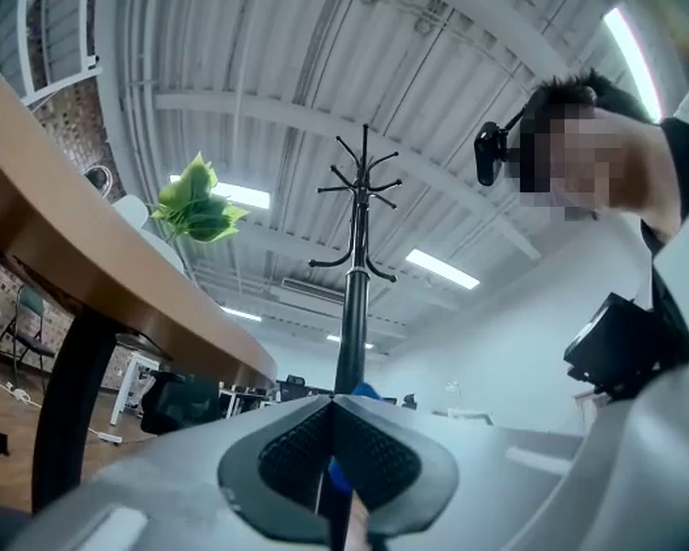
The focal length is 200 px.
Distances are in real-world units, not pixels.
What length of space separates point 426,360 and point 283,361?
11.615ft

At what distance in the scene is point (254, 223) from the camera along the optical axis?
9.259ft

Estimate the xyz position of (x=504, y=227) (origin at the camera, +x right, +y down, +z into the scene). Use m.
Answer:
(2.025, -0.655, 2.135)

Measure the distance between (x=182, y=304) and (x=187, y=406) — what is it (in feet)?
4.310

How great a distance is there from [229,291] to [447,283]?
4.394 meters

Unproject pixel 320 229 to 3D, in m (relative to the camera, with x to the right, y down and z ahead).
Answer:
(-0.348, -0.677, 2.864)

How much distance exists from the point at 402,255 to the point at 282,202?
1971mm

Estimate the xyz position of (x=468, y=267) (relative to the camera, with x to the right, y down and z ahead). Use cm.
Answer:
(211.9, -17.1, 313.0)

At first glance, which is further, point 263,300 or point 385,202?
point 263,300

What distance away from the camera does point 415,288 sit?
3355mm

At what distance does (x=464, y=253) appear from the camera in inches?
114.24

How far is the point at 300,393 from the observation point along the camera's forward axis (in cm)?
289.2

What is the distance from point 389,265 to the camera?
3.313 m

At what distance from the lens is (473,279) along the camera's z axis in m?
2.438

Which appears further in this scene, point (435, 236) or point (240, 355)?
point (435, 236)

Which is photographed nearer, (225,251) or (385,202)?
(385,202)

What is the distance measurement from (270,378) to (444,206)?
2.765 meters

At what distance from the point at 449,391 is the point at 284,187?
130.72 inches

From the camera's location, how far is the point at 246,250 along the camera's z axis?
3.262m

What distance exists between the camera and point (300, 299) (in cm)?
376.0

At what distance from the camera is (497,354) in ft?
8.330

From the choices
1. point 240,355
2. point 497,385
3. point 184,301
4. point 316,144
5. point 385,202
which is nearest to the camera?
point 184,301

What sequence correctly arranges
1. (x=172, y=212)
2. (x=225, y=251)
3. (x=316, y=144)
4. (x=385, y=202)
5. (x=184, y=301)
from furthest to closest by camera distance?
(x=225, y=251) → (x=316, y=144) → (x=385, y=202) → (x=172, y=212) → (x=184, y=301)
